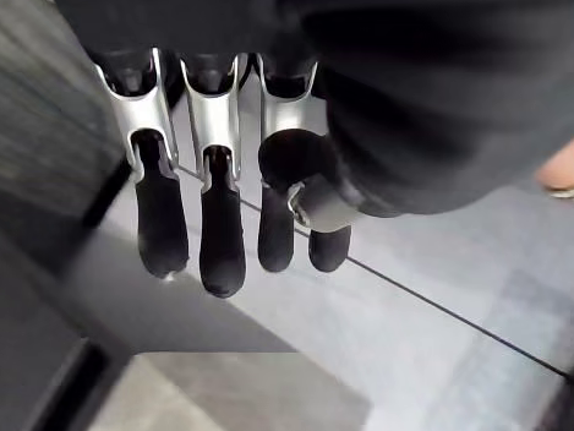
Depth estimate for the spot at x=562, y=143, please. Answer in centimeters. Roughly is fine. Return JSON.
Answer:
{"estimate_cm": 5}
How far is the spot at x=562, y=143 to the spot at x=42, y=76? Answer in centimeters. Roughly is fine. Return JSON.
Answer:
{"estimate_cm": 80}
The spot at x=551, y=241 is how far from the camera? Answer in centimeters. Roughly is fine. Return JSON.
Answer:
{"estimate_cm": 61}
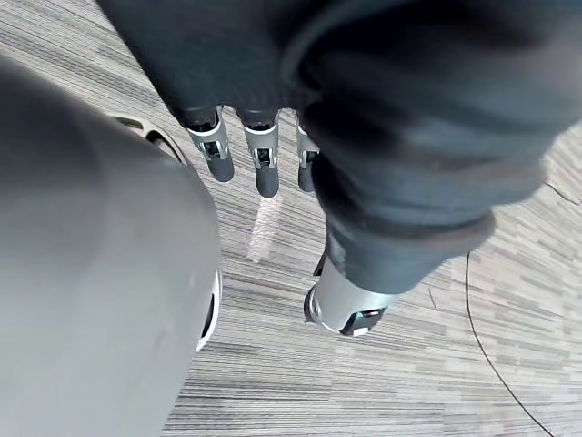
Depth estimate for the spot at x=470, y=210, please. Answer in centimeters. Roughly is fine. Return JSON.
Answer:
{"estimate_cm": 6}
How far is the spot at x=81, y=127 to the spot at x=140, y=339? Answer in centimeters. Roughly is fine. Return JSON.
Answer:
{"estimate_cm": 9}
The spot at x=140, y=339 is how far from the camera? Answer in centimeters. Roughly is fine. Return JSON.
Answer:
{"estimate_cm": 11}
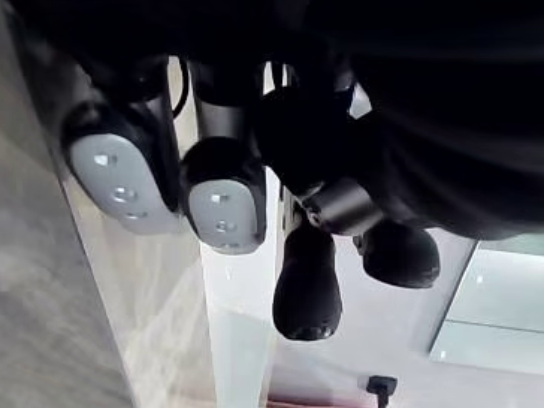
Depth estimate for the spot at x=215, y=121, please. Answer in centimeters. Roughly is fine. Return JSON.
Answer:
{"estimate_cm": 9}
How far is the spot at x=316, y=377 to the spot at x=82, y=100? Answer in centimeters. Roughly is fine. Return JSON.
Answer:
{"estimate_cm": 100}
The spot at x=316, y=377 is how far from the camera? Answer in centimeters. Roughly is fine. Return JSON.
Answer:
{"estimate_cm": 100}
